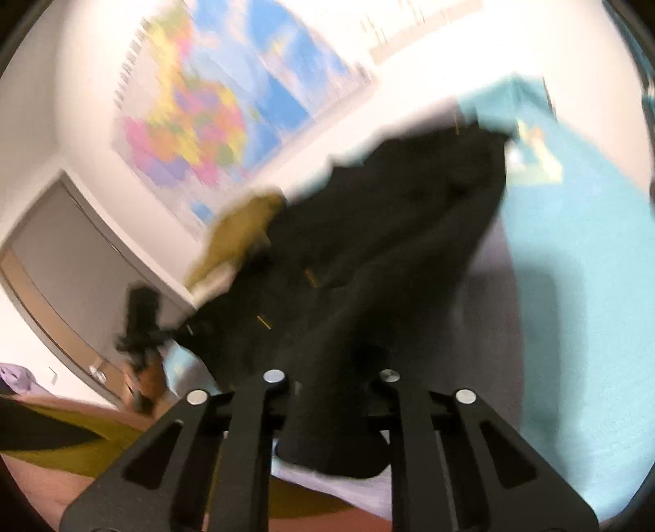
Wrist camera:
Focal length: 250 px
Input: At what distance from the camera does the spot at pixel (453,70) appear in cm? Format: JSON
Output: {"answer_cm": 27.0}
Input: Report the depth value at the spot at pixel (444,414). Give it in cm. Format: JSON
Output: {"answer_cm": 6.4}
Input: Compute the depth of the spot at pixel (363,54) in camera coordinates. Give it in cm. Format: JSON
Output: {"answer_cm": 30.2}
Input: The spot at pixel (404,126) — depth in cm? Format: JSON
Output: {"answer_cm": 37.8}
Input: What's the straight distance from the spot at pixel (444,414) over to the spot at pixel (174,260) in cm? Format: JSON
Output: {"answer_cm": 138.2}
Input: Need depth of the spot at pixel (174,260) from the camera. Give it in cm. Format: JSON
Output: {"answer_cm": 115.4}
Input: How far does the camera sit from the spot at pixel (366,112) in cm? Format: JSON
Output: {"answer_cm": 38.4}
